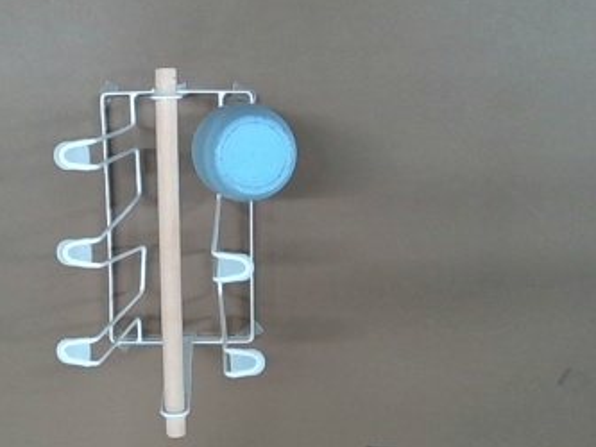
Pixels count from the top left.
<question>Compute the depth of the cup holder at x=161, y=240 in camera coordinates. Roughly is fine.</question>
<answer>It's roughly 446 mm from the lens.</answer>
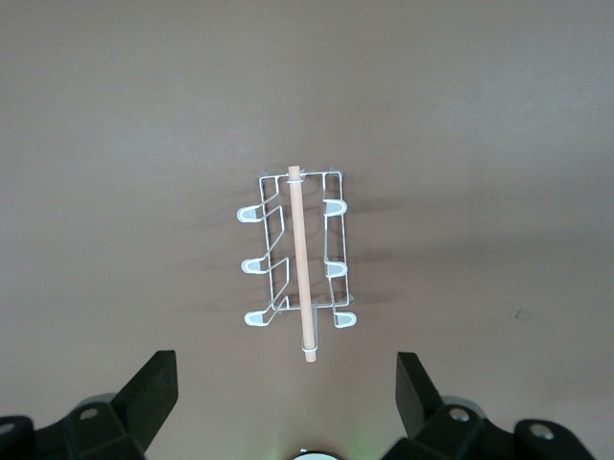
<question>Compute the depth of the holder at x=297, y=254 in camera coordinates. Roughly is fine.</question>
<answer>It's roughly 452 mm from the lens.</answer>
